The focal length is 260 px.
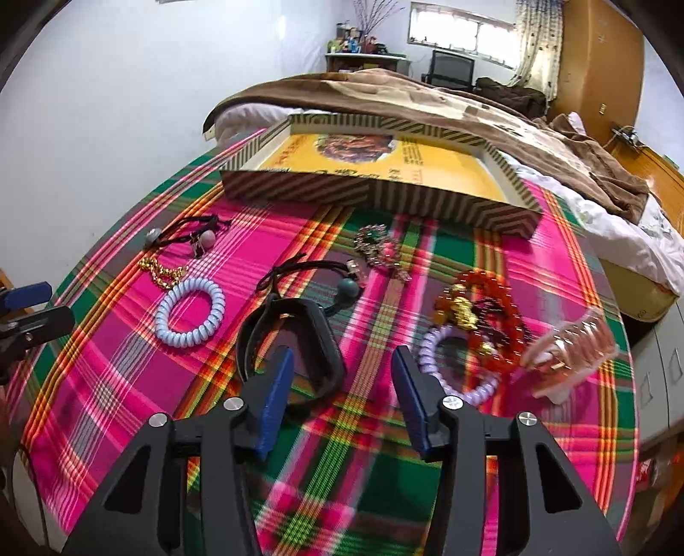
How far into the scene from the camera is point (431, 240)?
210 mm

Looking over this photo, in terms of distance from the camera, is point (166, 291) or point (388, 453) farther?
point (166, 291)

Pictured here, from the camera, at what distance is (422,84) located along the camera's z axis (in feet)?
4.59

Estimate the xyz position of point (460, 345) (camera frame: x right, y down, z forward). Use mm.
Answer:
(74, 36, 148)

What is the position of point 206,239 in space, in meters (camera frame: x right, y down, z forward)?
(-0.109, -0.039, 0.192)

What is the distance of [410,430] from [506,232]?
223 mm

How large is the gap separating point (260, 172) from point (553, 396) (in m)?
0.29

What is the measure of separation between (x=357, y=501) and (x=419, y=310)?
119 millimetres

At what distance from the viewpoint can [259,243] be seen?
0.20 metres

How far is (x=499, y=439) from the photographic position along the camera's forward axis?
2.39 inches

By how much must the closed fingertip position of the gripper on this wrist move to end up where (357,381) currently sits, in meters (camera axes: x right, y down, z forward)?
(0.008, 0.014, 0.005)

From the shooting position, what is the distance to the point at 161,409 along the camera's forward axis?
0.12m

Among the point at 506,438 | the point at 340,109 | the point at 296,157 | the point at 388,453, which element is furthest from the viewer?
the point at 340,109

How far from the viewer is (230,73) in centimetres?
112.7

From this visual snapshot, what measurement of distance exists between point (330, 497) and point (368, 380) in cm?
6.6

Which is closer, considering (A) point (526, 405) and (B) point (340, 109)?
(A) point (526, 405)

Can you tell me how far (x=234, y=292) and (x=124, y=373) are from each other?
0.10 meters

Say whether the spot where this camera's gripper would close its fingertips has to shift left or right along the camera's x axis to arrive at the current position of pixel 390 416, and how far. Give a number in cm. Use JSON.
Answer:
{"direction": "right", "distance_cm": 2.5}

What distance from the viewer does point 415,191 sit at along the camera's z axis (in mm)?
209

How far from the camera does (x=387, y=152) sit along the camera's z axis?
0.32 metres

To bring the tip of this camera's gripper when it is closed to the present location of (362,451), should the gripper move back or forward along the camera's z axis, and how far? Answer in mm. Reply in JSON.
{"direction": "back", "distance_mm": 20}

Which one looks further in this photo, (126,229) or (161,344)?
(126,229)

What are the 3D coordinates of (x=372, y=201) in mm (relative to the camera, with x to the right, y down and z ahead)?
(29, -77, 227)

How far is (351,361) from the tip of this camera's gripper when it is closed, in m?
0.01

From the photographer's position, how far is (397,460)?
10.6 cm

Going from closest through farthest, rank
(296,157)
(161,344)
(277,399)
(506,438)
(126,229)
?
(506,438)
(277,399)
(161,344)
(126,229)
(296,157)

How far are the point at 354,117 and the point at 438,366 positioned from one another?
388 mm
